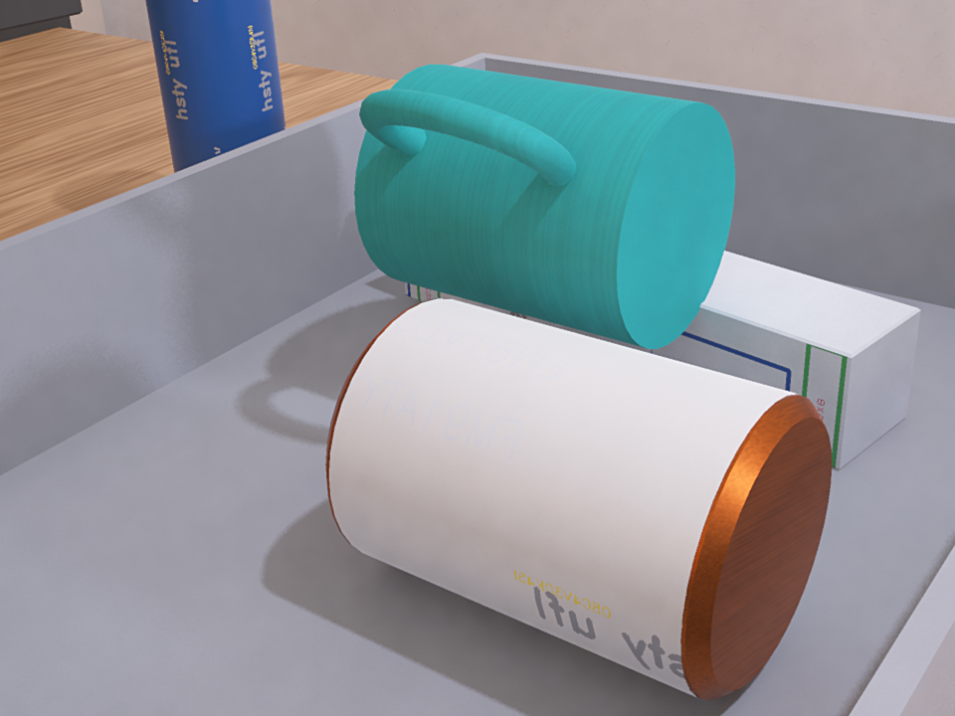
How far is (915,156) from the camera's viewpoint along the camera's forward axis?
46.1 cm

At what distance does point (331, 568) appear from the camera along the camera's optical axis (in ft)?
1.148

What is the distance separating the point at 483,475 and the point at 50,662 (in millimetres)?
127

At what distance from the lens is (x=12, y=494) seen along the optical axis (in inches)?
15.37

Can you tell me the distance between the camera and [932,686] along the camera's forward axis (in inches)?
8.28

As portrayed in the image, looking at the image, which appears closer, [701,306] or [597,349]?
[597,349]

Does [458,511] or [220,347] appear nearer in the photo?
[458,511]

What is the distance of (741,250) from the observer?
52.1cm

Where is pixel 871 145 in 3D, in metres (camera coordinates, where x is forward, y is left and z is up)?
(0.469, -0.149, 0.080)

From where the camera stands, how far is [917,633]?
209mm

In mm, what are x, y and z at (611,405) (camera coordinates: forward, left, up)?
(281, -30, -11)

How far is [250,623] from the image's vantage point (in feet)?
1.084

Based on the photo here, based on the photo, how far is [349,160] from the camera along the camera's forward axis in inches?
19.76

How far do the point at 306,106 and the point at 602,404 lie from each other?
1.740ft

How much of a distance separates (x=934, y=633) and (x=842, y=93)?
691 mm

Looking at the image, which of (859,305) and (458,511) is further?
(859,305)

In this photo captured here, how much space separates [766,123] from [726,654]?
0.274 m

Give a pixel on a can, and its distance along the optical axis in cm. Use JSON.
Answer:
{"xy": [584, 488], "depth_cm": 27.3}
